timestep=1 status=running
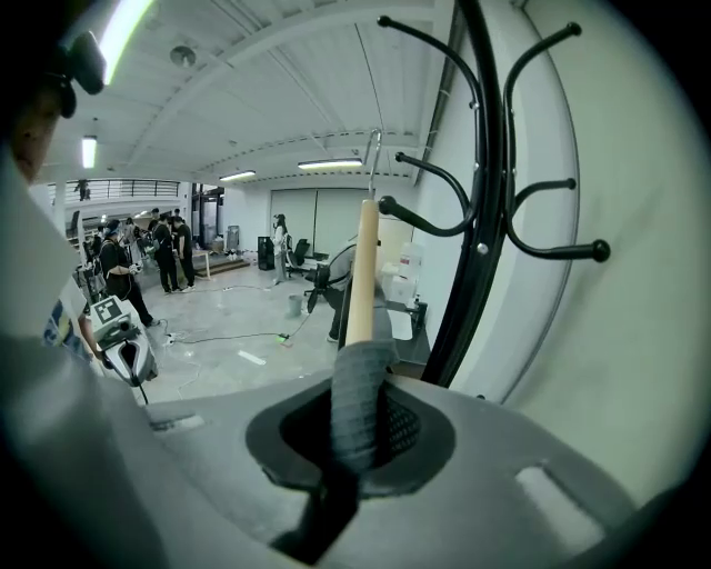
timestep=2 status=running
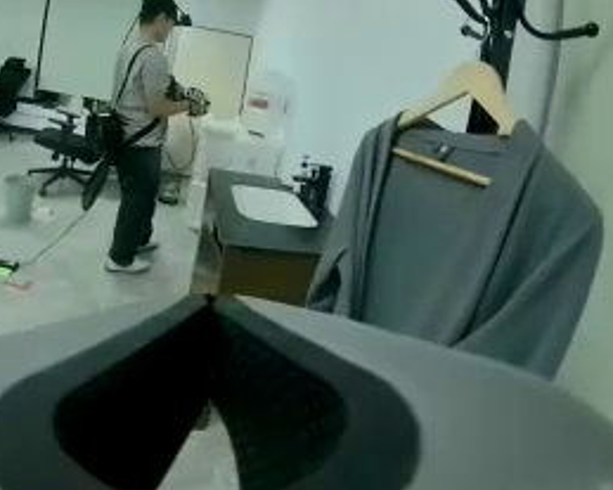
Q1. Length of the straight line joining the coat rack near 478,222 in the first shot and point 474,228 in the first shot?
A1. 8 mm

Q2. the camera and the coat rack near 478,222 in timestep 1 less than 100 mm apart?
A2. nope

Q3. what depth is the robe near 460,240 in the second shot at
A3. 466 mm

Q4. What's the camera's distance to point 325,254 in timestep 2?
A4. 716 mm

